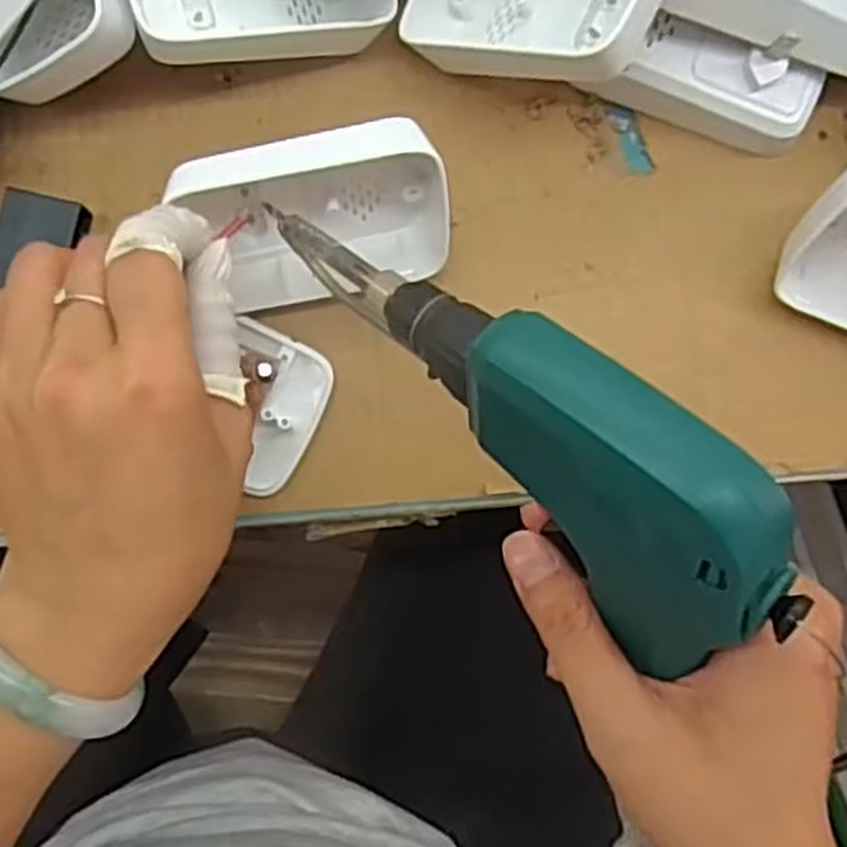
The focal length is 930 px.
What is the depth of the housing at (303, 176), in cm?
33.0
